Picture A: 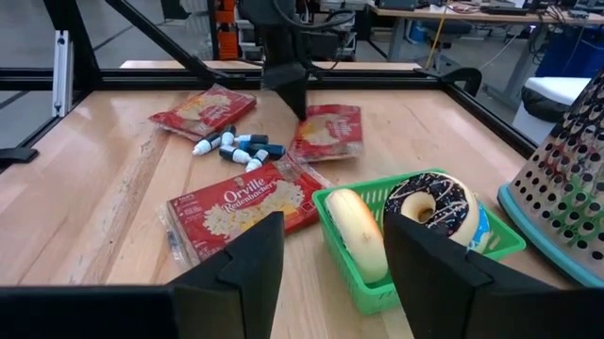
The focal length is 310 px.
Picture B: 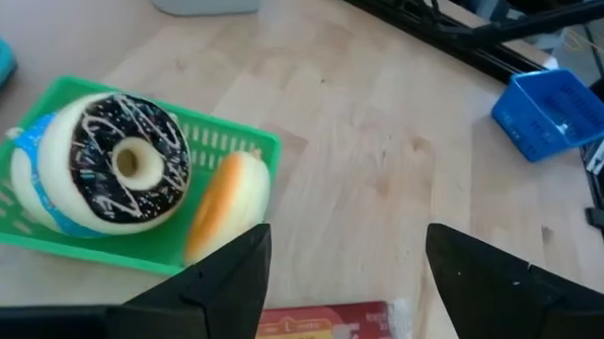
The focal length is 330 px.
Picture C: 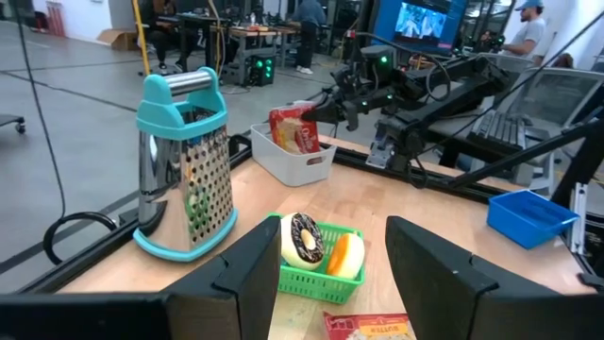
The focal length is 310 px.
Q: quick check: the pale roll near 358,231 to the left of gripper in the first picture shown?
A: No.
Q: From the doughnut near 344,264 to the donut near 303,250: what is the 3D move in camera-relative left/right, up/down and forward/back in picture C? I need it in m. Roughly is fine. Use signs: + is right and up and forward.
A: [-0.05, 0.01, 0.01]
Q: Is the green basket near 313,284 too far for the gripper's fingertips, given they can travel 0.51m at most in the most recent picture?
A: No.
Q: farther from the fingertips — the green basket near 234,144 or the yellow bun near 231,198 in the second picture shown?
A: green basket
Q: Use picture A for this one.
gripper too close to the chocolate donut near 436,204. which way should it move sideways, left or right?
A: left
